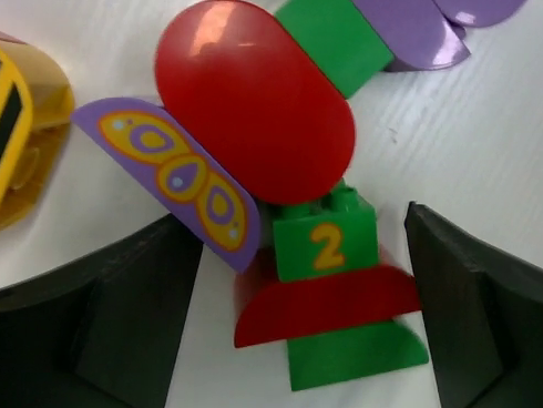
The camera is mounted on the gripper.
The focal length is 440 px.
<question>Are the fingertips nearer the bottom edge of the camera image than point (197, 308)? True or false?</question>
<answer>False.</answer>
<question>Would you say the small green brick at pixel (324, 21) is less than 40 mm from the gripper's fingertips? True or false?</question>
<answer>False.</answer>
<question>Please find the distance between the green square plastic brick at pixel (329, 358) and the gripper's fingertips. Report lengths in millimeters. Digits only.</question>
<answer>47</answer>
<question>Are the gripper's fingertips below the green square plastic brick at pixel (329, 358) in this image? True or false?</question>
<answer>False.</answer>
